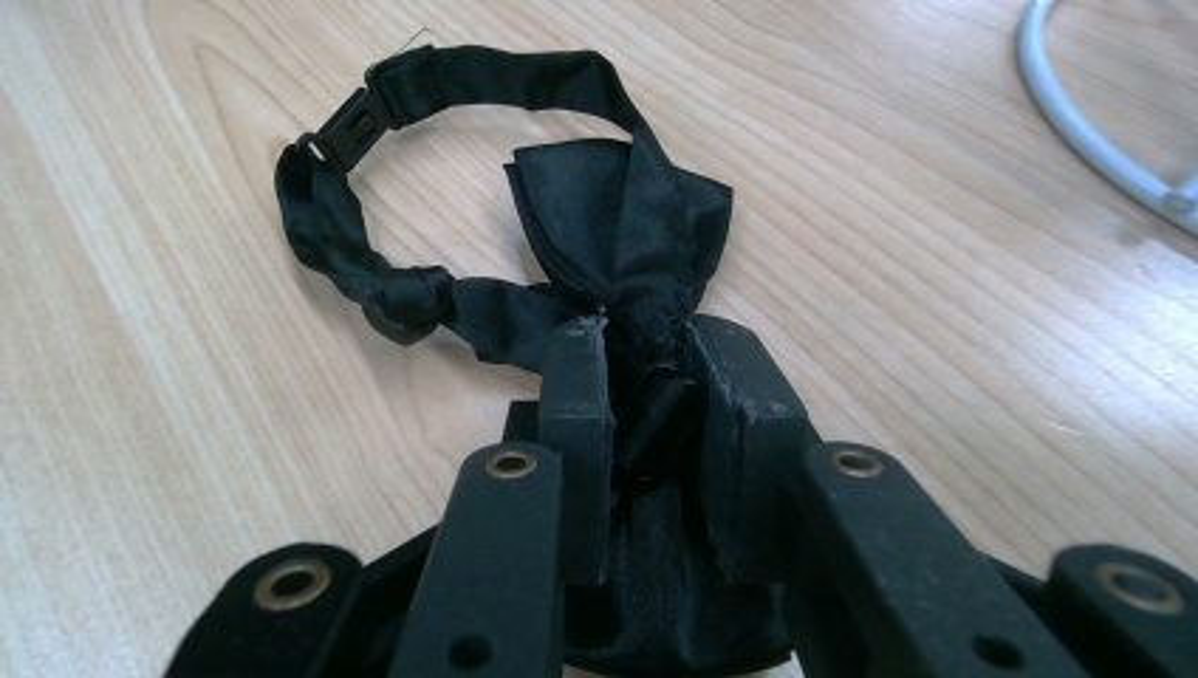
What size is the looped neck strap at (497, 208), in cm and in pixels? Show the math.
True span ~ 8.8 cm
Edge pixels: (280, 202), (726, 215)
Apparent span = sqrt((726 - 280)**2 + (215 - 202)**2) = 446 px
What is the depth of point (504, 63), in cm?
13.8
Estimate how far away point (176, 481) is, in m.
0.10
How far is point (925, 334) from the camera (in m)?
0.12
